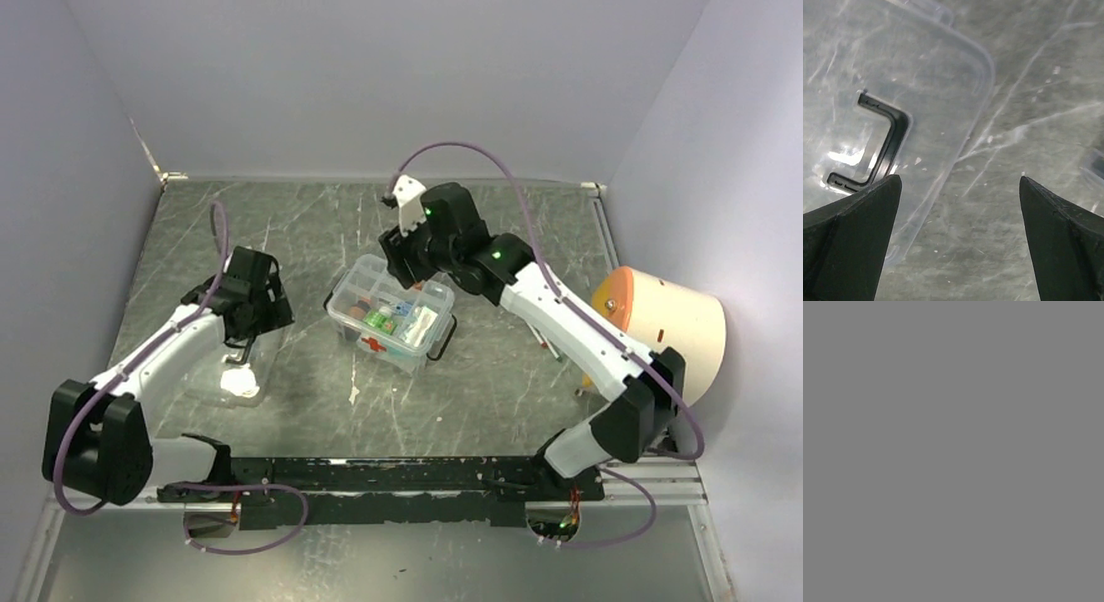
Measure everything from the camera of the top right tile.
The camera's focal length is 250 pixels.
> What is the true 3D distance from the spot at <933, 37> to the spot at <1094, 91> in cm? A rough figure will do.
15
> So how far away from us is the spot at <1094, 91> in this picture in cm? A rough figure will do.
21
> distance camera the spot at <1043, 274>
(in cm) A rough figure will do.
10
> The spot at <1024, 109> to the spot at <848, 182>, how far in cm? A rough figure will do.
17
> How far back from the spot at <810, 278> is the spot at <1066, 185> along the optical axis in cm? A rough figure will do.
17
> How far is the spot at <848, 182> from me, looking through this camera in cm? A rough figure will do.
23
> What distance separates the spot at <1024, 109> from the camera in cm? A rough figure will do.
22
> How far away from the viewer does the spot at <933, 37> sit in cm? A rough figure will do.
19
